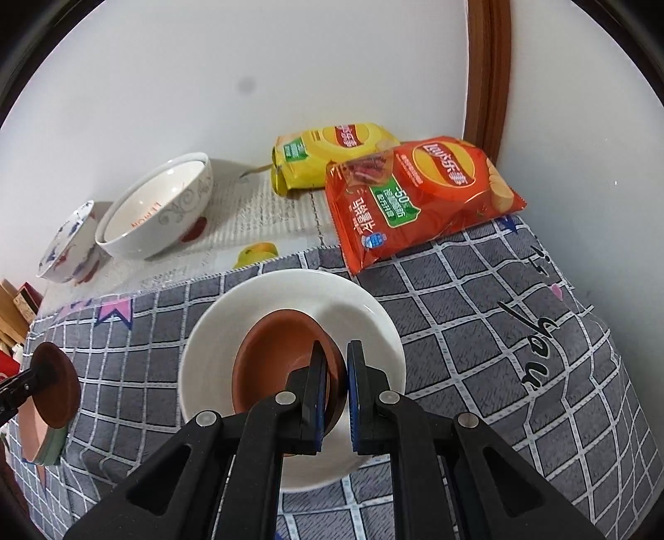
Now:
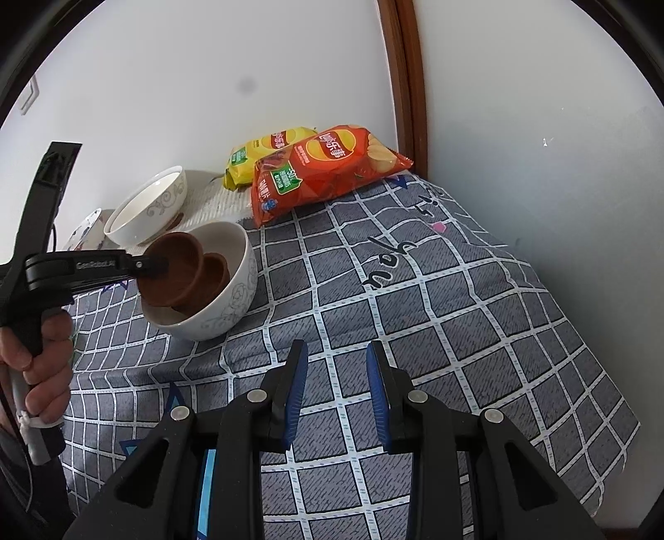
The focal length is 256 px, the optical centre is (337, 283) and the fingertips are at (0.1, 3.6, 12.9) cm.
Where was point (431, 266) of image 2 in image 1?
[574, 355]
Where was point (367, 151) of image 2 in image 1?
[490, 183]
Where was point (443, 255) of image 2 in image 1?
[579, 339]
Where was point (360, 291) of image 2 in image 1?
[523, 393]
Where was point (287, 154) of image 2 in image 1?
[389, 164]
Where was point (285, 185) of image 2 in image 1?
[397, 213]
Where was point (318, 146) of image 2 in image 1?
[430, 162]
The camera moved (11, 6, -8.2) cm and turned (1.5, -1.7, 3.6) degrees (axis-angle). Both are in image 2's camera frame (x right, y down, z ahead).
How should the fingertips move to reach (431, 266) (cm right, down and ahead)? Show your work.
Same point in image 1: (574, 355)
Lens distortion: too large to triangulate
Depth ≈ 20.2 cm
Right of the camera ≈ 7.8 cm
Down from the camera ≈ -1.4 cm
Offset = (right, down, depth) − fingertips = (7.8, -1.4, 20.2) − (0.1, 3.6, 12.9) = (7.7, -5.0, 7.3) cm
Between the fingers? no
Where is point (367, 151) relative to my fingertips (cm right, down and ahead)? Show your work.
Same point in image 1: (490, 183)
Lens distortion: too large to triangulate
Depth ≈ 28.2 cm
Right of the camera ≈ 3.8 cm
Down from the camera ≈ -16.0 cm
Offset = (right, down, depth) − fingertips = (3.8, -16.0, 28.2) − (0.1, 3.6, 12.9) = (3.7, -19.6, 15.3) cm
Between the fingers? no
